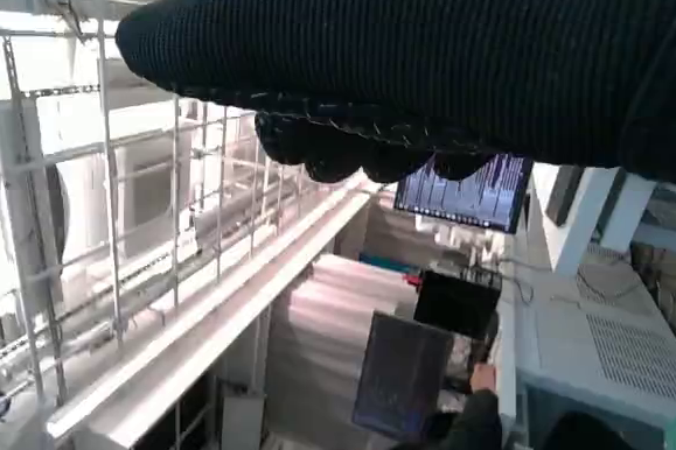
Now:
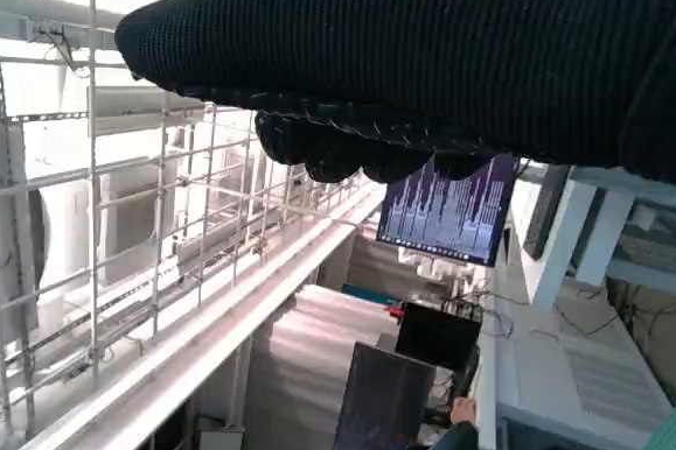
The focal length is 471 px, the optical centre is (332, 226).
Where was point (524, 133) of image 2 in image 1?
on the gripper
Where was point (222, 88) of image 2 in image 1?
on the gripper
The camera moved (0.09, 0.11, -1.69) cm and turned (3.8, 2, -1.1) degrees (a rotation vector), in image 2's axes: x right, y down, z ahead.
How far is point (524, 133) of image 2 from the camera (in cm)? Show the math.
Same point in image 1: it moves with the camera, so can't triangulate
Estimated depth ≈ 5.7 cm
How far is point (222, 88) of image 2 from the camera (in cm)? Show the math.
Same point in image 1: it moves with the camera, so can't triangulate
Estimated depth ≈ 7.3 cm
